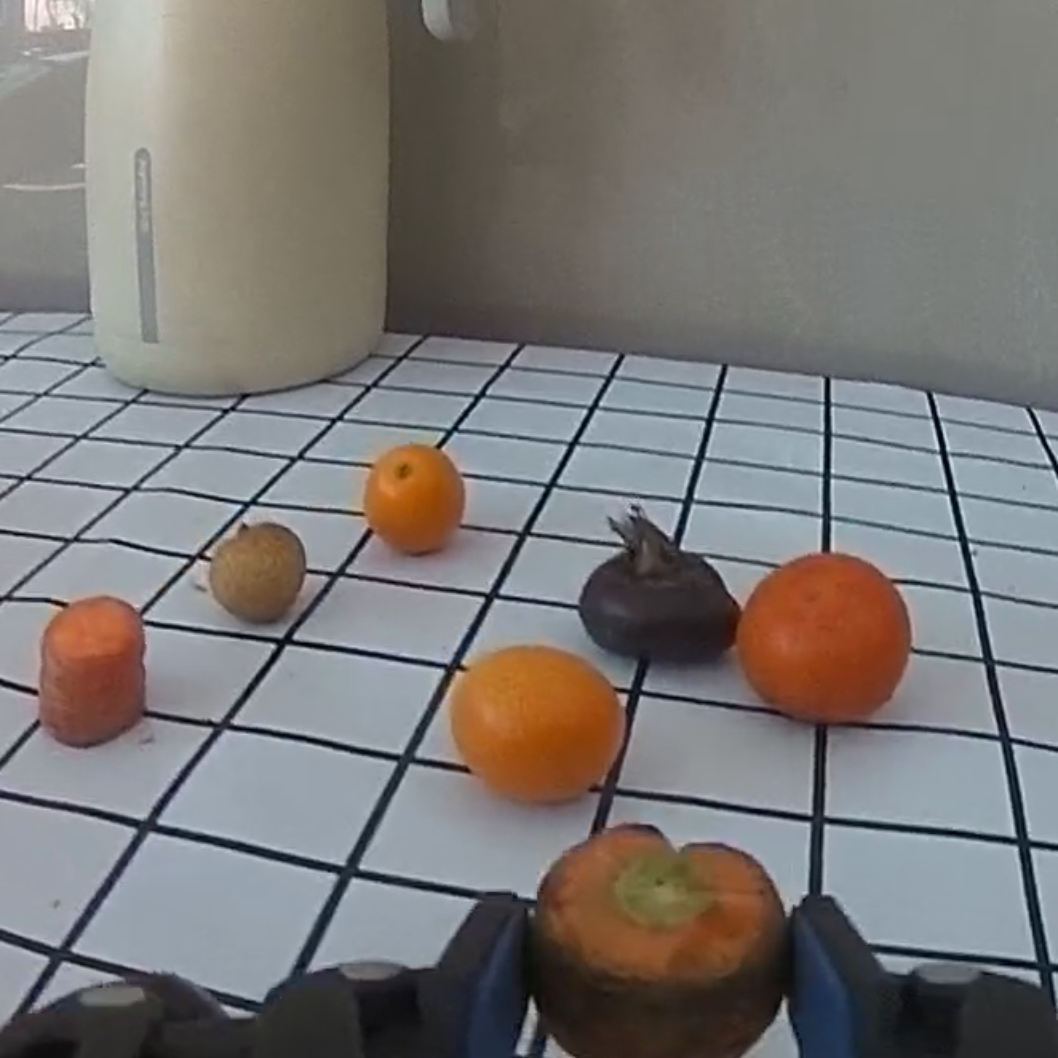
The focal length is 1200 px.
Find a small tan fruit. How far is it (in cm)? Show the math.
Position in the image: (259, 569)
Edges: (258, 525), (258, 622)
Size in the image = 622 − 525 = 97 px
Real size ≈ 2.6 cm
Depth = focal length × real size / size in the image = 1200 × 2.6 / 97 = 32.2 cm
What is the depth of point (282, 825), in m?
0.248
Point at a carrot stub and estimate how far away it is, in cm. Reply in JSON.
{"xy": [99, 641], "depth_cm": 25.7}
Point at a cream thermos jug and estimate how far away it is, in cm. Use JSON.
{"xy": [242, 13], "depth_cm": 39.1}
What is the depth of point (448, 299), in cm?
57.1
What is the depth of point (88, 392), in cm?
46.5
